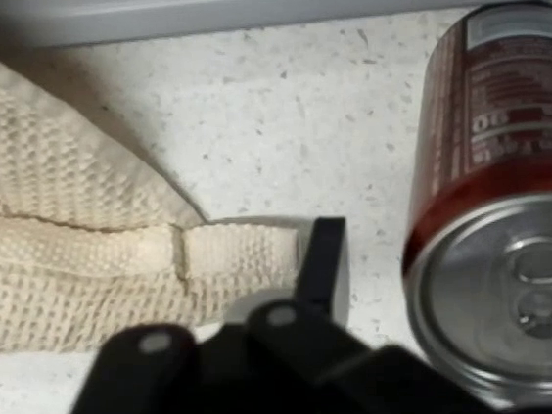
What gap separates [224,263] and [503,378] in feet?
0.425

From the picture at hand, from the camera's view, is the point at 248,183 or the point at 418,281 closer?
the point at 418,281

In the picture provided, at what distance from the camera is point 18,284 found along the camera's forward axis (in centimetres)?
26.2

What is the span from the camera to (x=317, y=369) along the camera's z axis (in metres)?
0.099

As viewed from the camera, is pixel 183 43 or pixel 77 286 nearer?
pixel 183 43

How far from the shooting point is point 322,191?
0.258 m

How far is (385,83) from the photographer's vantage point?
22.7 cm

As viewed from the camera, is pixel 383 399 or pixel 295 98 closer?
pixel 383 399

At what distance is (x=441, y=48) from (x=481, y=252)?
0.290ft

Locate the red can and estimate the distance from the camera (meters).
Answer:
[541,120], 0.138 meters

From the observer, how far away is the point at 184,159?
0.862 feet

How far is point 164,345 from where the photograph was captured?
11.1cm

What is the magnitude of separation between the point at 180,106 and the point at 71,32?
0.140ft

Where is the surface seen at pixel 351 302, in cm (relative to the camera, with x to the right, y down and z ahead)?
(3.0, 3.8, 28.6)

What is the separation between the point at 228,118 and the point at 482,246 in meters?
0.134

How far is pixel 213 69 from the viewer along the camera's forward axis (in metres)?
0.239

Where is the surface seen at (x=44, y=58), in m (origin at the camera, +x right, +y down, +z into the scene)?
(-0.075, -0.049, 0.250)

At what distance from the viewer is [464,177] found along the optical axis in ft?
0.447
